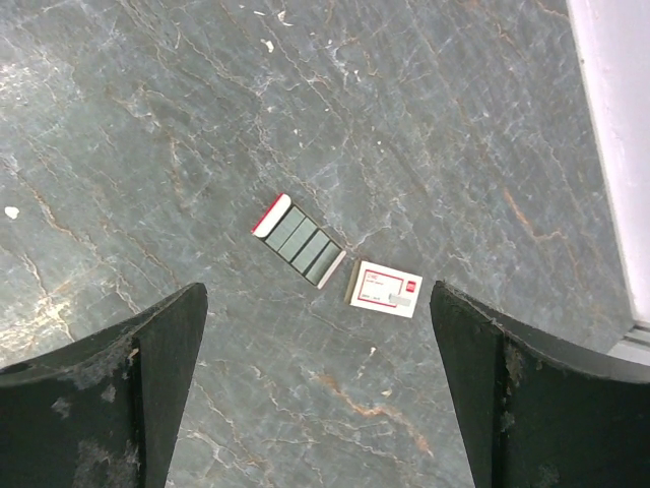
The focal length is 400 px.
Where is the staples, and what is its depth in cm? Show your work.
Pixel: (300, 242)
Edge pixels: (285, 259), (316, 224)
Span in the image = √((316 − 285)² + (259 − 224)²) = 47 px
Real span ≈ 3.7 cm
Distance = focal length × real span / span in the image = 400 × 3.7 / 47 = 31.5 cm
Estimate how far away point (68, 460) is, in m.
0.070
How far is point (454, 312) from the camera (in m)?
0.126
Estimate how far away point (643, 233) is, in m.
0.518
